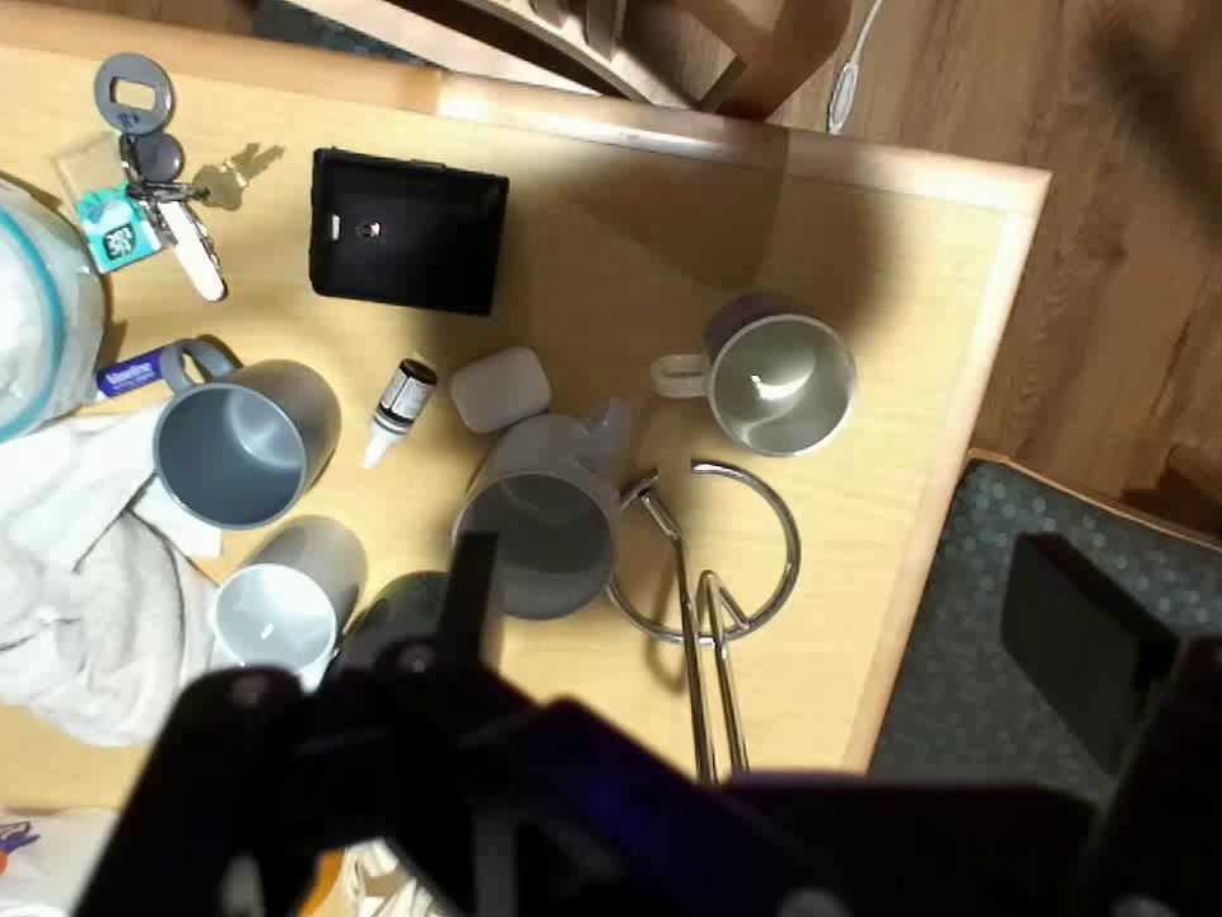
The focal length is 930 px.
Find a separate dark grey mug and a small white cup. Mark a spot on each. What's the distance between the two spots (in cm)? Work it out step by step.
Separate dark grey mug: pixel (248, 424), depth ≈ 60.9 cm
Small white cup: pixel (283, 603), depth ≈ 59.6 cm
Gap across the image ≈ 11.7 cm
Depth gap = 60.9 - 59.6 = 1.3 cm
Distance = sqrt(gap across the image^2 + depth gap^2) = sqrt(11.7^2 + 1.3^2) = 11.8 cm
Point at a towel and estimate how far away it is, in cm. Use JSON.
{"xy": [79, 634], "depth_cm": 63.7}
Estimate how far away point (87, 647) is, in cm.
63.7
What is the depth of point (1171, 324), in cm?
151.8
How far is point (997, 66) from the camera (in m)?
1.397
